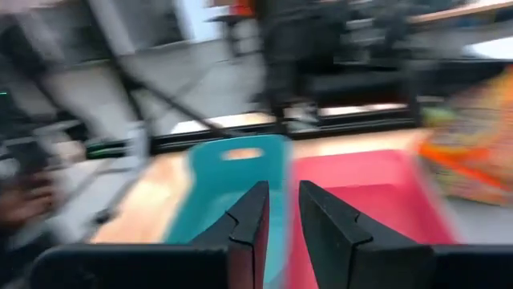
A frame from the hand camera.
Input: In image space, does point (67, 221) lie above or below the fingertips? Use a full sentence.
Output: In the picture, point (67, 221) is below the fingertips.
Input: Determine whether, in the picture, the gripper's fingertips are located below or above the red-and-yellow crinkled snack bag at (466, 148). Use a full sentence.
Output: In the picture, the gripper's fingertips are below the red-and-yellow crinkled snack bag at (466, 148).
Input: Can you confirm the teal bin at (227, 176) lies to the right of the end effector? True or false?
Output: false
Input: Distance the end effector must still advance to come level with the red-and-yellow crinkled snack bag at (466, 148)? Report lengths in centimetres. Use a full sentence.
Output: Moving straight along its axis, the tool tip reaches the level of the red-and-yellow crinkled snack bag at (466, 148) after 23.3 cm.
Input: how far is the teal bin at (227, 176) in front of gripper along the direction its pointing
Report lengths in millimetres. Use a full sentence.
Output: For the fingertips to be even with the teal bin at (227, 176), the arm must advance 352 mm.
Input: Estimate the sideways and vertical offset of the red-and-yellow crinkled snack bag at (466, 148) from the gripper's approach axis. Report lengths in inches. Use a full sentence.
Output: To center the red-and-yellow crinkled snack bag at (466, 148) on the tool axis, the gripper moves 10.9 in to the right and 2.8 in down.
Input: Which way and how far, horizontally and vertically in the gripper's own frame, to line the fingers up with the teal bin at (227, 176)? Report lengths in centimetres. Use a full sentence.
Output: Aligning the claw with the teal bin at (227, 176) in the tool frame takes 7.0 cm to the left and 17.5 cm down.
